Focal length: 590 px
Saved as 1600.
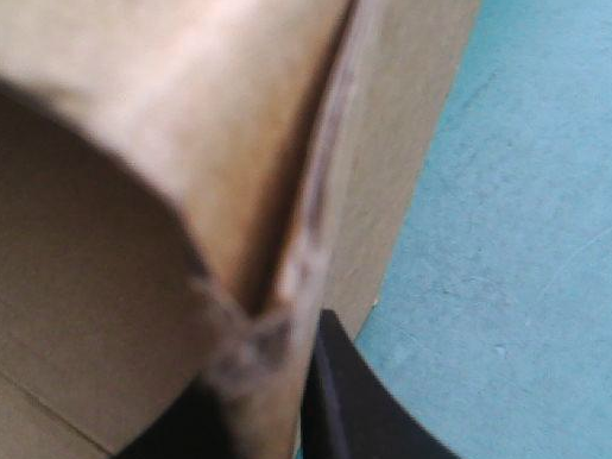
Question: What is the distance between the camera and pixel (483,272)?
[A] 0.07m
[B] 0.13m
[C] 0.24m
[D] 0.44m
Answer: [C] 0.24m

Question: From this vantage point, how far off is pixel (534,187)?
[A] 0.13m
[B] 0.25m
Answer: [B] 0.25m

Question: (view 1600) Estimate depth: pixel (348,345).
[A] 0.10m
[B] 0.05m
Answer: [A] 0.10m

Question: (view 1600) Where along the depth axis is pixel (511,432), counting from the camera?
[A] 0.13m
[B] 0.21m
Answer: [B] 0.21m

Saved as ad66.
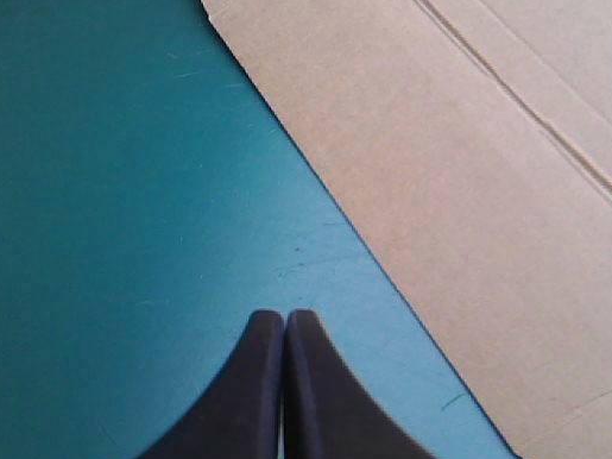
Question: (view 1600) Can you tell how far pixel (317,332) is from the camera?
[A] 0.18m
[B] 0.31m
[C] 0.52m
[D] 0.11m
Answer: [D] 0.11m

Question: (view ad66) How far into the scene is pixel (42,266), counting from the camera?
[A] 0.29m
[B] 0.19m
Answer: [A] 0.29m

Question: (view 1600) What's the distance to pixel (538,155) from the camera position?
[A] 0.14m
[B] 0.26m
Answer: [B] 0.26m

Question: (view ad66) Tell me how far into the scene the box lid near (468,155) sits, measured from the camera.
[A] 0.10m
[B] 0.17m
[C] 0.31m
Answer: [C] 0.31m

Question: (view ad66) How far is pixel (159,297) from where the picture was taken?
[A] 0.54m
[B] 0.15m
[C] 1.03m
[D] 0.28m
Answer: [D] 0.28m

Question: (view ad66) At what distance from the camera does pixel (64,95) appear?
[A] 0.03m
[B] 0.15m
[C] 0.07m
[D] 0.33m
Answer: [D] 0.33m

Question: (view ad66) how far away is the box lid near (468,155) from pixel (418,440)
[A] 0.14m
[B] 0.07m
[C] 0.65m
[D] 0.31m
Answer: [A] 0.14m

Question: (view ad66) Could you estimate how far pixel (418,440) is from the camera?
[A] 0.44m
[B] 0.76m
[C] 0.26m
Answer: [C] 0.26m

